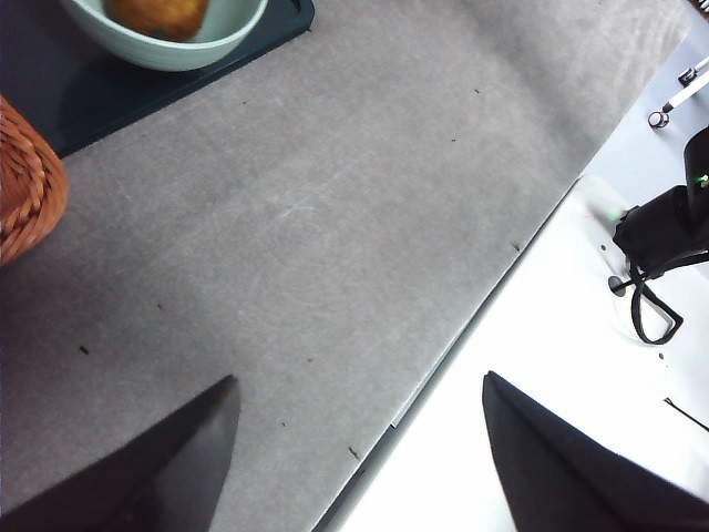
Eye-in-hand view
1. how much farther is the spot at (442, 122) compared to the spot at (250, 466)
I need it in meters. Tell me briefly.
Looks like 0.167 metres.
2. how much farther is the spot at (418, 34) compared to the spot at (225, 169)
I need it in meters. Tell me briefly.
Looks like 0.137 metres.
3. how much farther is the spot at (585, 89) compared to the spot at (4, 42)
I need it in meters. Tell me briefly.
Looks like 0.254 metres.
